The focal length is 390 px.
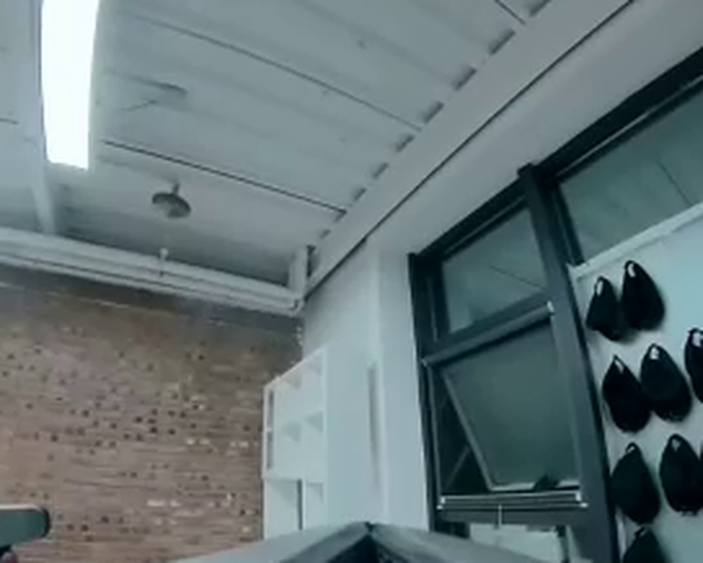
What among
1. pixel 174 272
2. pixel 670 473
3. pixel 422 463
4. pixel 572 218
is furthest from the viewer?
pixel 174 272

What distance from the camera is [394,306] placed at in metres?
2.270

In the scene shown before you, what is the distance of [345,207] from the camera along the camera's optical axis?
258.1 cm

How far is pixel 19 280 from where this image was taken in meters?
2.273

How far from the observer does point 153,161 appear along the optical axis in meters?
2.127

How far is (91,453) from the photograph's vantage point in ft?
6.784

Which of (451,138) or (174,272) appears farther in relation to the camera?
(174,272)

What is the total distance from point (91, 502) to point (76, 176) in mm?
1993

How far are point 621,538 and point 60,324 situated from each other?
3.255 m

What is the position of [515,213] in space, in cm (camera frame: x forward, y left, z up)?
(201.6, -88.0, 38.6)

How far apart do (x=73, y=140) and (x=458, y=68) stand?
5.658 feet

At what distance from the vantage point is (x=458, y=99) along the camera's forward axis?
5.862 ft

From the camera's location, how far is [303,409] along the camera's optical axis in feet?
6.751

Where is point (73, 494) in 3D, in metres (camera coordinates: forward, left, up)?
(1.902, 1.731, -1.244)

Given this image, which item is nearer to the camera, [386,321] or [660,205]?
[660,205]

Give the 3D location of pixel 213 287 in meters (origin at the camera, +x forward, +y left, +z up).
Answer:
(2.652, 0.959, -0.033)

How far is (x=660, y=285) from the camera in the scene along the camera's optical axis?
3.896ft

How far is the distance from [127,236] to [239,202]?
38.32 inches

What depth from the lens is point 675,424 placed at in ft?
3.315

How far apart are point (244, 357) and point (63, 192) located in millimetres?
1695

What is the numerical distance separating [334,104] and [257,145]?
1.624ft

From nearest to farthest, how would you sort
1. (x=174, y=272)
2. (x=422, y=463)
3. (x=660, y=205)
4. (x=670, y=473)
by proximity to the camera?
(x=670, y=473), (x=660, y=205), (x=422, y=463), (x=174, y=272)

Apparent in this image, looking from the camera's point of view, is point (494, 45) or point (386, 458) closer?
point (494, 45)
